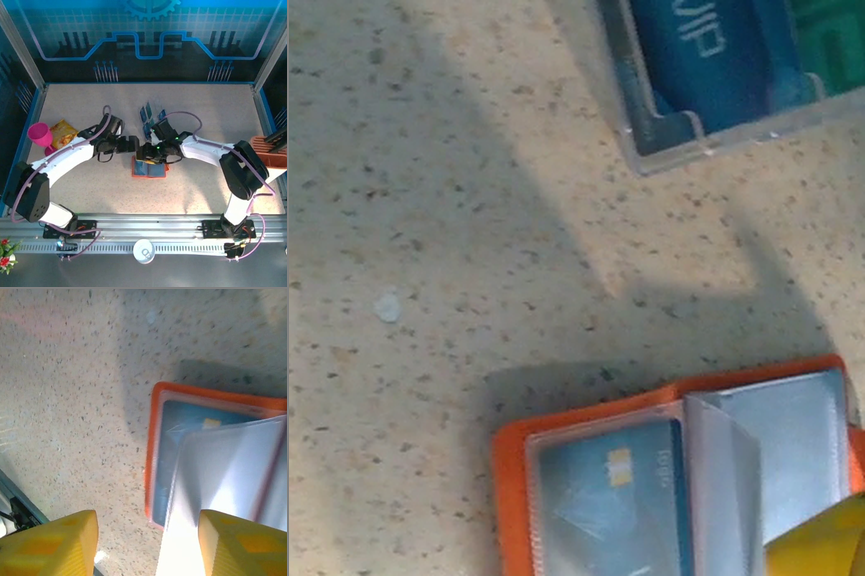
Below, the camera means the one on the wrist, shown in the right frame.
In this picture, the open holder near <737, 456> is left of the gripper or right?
right

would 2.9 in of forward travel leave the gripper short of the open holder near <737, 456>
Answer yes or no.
yes

